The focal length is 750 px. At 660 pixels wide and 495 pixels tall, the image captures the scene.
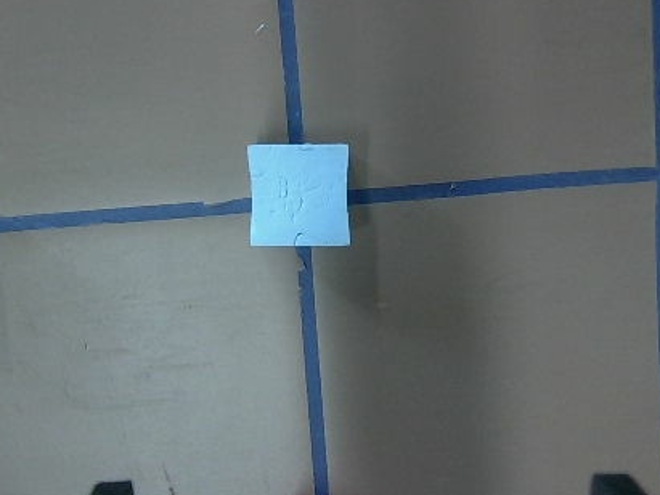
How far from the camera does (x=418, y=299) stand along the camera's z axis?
510 mm

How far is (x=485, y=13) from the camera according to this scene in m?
0.472

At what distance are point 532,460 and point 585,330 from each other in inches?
3.92

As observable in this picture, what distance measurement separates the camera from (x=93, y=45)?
471 mm

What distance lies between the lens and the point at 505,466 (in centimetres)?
53.5

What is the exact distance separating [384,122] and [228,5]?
124mm

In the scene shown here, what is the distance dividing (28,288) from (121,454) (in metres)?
0.132

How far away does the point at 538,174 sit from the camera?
494 millimetres

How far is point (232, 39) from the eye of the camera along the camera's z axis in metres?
0.472

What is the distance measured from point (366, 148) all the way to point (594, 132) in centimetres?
14.8

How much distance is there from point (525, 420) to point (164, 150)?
30.7cm

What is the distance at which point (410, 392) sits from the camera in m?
0.523

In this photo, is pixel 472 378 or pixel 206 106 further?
pixel 472 378

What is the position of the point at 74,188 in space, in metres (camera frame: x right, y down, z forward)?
(-0.168, -0.039, 0.490)

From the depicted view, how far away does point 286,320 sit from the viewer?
511 mm

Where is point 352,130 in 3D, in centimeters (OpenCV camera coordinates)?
(1.4, -7.6, 48.6)

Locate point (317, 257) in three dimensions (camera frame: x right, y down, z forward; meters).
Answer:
(-0.009, 0.007, 0.503)

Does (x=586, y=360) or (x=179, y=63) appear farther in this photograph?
(x=586, y=360)

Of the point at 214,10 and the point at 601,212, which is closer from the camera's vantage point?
the point at 214,10

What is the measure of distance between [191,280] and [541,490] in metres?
0.286

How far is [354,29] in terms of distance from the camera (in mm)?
473
